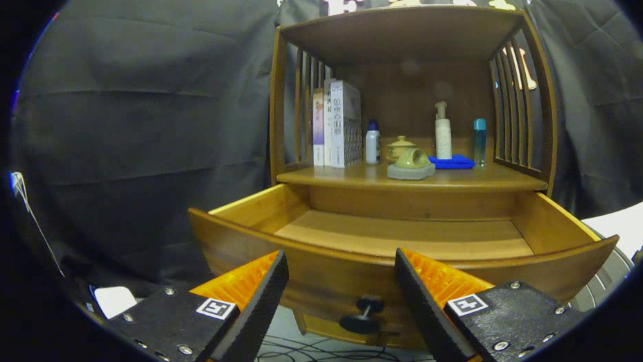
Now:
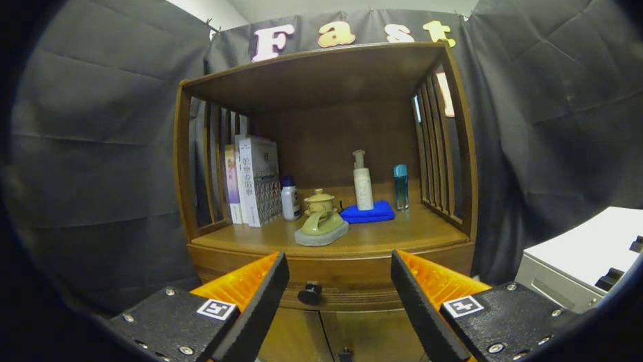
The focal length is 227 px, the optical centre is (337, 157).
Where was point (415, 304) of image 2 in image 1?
on the gripper
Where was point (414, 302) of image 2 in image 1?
on the gripper
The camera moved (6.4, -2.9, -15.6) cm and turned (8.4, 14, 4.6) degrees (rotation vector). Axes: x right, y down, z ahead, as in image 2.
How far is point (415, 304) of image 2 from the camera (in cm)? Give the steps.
In image 1: it moves with the camera, so can't triangulate
Depth ≈ 8.4 cm
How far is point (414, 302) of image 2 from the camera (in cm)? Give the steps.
In image 1: it moves with the camera, so can't triangulate
Depth ≈ 8.6 cm
